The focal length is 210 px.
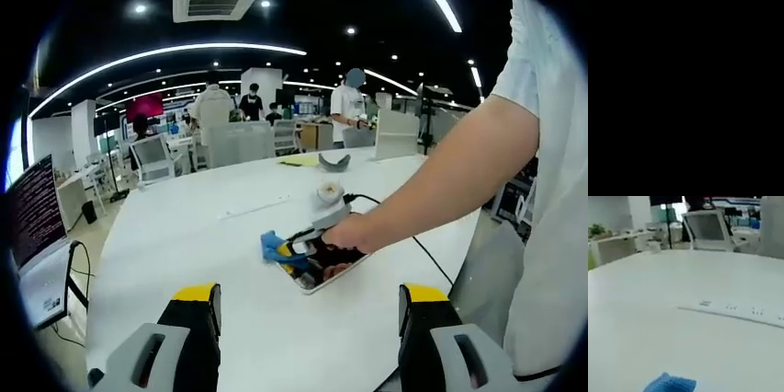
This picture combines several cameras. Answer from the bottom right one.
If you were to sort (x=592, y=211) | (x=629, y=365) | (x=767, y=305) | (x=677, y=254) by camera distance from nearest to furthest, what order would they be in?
(x=629, y=365)
(x=767, y=305)
(x=677, y=254)
(x=592, y=211)

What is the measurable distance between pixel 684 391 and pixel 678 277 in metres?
0.392

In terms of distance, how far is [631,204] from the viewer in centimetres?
570.6

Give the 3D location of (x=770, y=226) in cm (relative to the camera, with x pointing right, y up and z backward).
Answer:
(38.1, 31.8, -84.1)

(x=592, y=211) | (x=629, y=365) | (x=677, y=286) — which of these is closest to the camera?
(x=629, y=365)

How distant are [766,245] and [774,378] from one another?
79.0 cm

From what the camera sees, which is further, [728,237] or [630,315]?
[728,237]

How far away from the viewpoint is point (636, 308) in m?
0.332

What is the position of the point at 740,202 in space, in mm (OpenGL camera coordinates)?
(1870, 3060, -6225)

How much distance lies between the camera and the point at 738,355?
0.694 feet

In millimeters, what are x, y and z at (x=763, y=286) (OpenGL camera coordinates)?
(169, 23, -433)

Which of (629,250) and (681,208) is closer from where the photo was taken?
(629,250)

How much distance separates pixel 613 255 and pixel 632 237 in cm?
55.5

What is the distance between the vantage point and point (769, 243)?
851 millimetres

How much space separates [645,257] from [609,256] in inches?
115.86

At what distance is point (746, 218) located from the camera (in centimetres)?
595.5

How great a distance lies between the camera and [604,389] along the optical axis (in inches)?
6.34

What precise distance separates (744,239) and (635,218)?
424.0cm

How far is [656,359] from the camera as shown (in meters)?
0.206

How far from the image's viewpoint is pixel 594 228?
371.3cm

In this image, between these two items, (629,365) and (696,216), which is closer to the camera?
(629,365)

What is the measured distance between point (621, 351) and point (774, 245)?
32.75 inches

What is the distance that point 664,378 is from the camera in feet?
0.409
